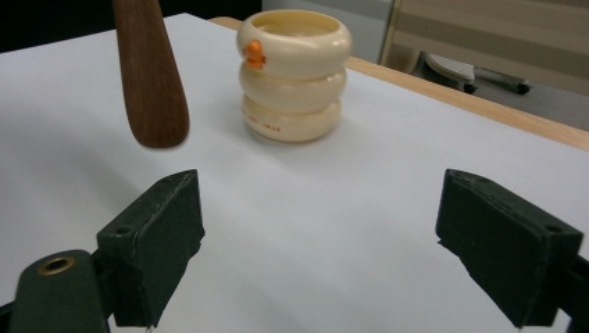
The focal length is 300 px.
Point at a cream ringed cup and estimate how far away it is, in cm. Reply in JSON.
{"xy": [296, 72], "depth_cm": 24.3}
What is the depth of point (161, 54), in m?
0.15
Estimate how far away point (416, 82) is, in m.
0.46
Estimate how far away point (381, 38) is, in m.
1.40
